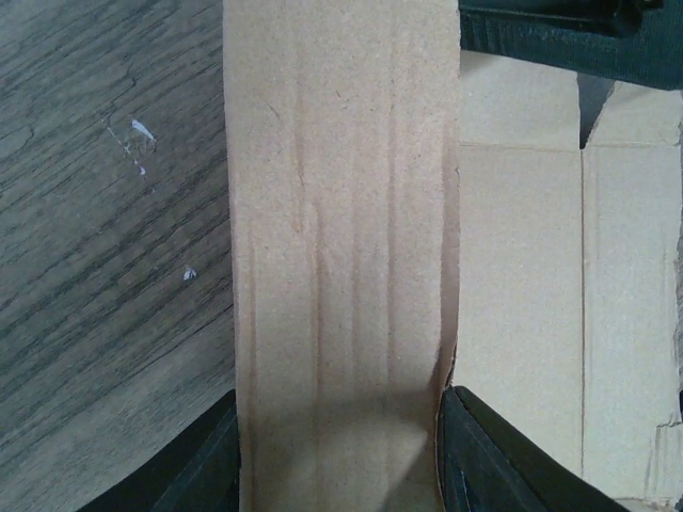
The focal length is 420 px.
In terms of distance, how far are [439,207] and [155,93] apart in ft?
0.485

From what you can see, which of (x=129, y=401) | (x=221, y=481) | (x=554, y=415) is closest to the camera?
(x=221, y=481)

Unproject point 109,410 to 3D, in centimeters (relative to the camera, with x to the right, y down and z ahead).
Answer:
(-9.7, 6.2, 17.0)

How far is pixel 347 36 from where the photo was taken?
83 millimetres

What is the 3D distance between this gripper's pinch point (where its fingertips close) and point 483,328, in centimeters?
11.7

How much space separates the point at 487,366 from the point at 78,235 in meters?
0.185

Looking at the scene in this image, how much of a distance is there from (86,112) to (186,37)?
52 millimetres

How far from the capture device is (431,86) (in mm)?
86

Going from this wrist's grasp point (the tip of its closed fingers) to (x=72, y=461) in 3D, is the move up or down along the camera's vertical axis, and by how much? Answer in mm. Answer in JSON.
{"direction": "down", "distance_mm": 47}

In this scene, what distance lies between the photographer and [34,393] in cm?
16.6

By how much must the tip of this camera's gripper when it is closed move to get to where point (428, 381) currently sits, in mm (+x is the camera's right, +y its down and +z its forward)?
(17, -9, -9)

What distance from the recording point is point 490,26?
0.111 metres

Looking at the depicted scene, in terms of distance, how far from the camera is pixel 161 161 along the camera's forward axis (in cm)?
17.6

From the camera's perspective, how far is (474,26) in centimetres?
11.3

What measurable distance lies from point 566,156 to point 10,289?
0.252 metres

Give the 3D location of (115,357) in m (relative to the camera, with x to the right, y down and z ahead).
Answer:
(-0.095, 0.041, 0.171)

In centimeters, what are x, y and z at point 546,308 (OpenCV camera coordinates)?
(9.7, 2.4, 20.1)

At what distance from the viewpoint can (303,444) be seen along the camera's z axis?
8.1 cm

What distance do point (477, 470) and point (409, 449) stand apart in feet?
0.053

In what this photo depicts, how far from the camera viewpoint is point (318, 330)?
0.269ft

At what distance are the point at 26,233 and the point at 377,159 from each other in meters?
0.159

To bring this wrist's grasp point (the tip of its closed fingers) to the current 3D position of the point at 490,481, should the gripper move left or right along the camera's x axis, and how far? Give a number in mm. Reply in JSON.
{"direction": "right", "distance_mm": 23}

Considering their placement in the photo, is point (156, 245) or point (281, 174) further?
point (156, 245)

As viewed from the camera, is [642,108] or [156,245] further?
[642,108]

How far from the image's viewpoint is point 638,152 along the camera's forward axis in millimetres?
206

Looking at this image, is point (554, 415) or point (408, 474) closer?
point (408, 474)

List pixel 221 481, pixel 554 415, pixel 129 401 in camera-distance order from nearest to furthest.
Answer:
pixel 221 481 → pixel 129 401 → pixel 554 415
